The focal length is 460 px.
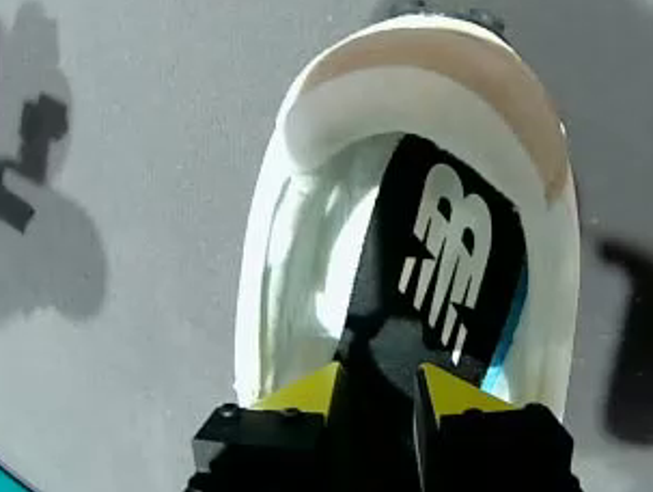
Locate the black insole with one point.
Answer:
(440, 255)

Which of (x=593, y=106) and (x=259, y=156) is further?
(x=259, y=156)

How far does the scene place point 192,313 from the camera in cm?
22.0

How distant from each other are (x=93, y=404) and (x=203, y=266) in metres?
0.147

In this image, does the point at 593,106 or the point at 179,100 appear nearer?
the point at 593,106

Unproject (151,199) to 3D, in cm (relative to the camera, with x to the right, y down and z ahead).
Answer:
(-8.6, -2.1, 21.2)

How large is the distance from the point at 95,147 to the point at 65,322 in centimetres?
11.3

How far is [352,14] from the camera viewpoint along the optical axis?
167 millimetres

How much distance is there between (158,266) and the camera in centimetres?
21.9

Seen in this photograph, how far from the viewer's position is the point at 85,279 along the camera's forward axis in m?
0.238

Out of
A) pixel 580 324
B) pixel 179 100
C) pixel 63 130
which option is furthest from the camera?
pixel 63 130

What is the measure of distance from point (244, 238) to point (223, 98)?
0.205ft

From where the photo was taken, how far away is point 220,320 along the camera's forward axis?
21.6cm

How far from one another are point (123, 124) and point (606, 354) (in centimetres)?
25.2

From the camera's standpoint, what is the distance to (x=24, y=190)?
0.240m

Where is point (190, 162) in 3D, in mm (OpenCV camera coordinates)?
(-63, -37, 202)

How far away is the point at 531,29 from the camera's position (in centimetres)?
15.0

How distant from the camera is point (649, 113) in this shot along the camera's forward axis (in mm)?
143
